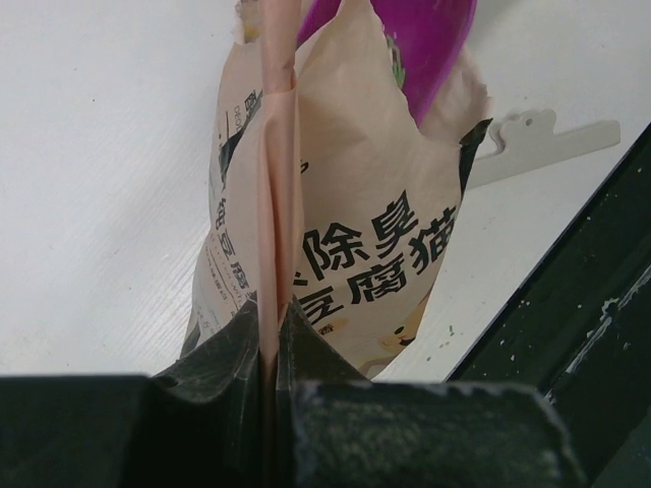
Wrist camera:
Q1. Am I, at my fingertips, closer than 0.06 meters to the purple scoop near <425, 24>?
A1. No

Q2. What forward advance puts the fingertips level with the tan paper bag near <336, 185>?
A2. 0.025 meters

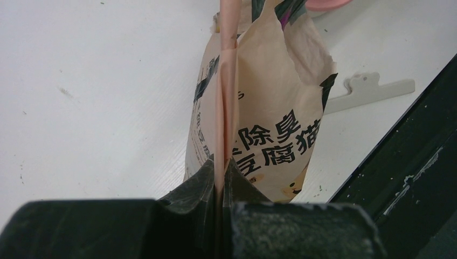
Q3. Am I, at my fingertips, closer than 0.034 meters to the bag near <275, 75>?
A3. No

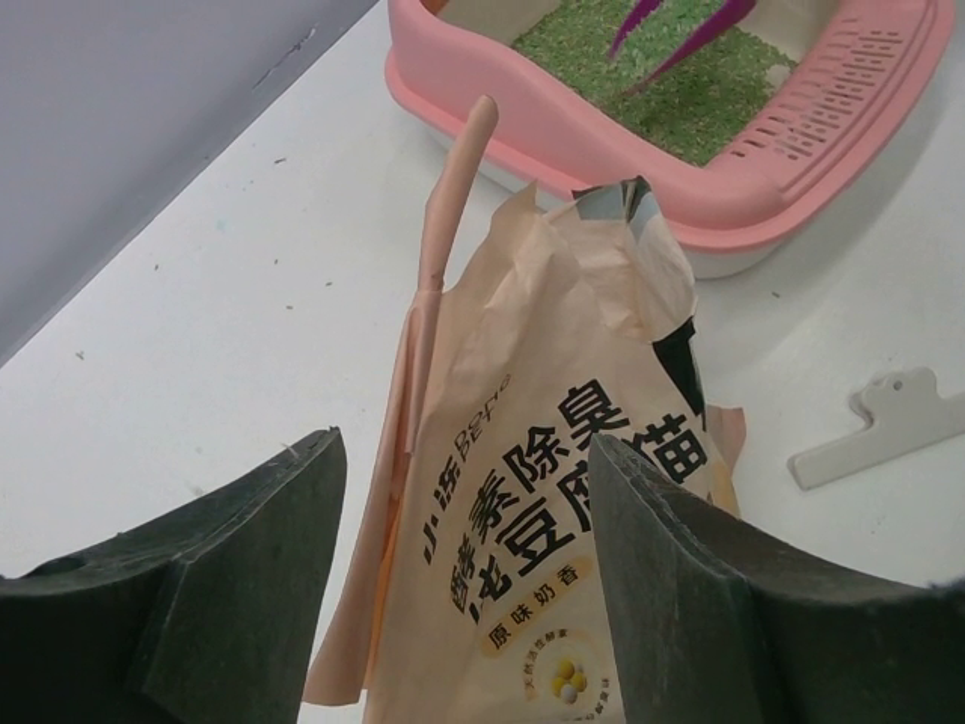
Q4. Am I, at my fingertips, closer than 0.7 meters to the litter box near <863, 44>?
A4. Yes

